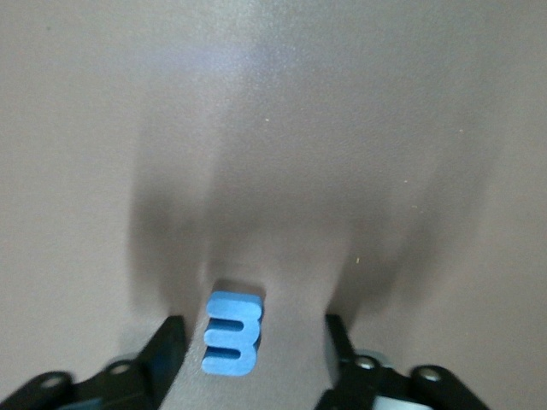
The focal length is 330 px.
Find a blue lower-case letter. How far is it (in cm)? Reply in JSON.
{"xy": [232, 333], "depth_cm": 14.1}
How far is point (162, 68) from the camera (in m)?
0.13
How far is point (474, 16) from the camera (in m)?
0.13
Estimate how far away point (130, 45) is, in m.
0.13
